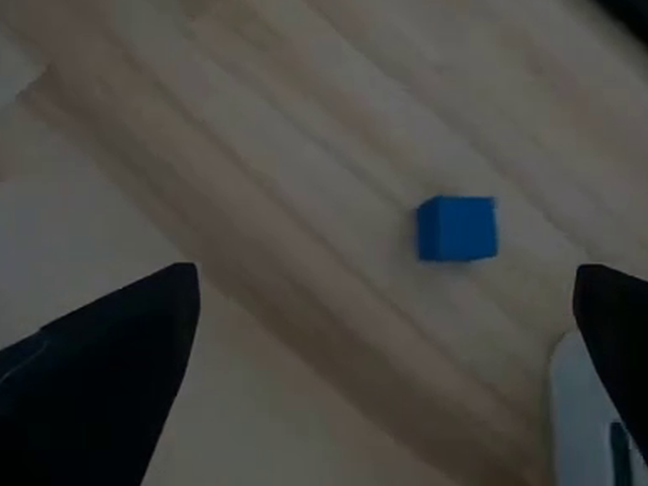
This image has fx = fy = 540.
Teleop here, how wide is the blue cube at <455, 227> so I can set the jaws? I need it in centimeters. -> Approximately 4 centimeters.
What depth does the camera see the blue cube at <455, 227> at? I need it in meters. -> Close to 0.26 meters.
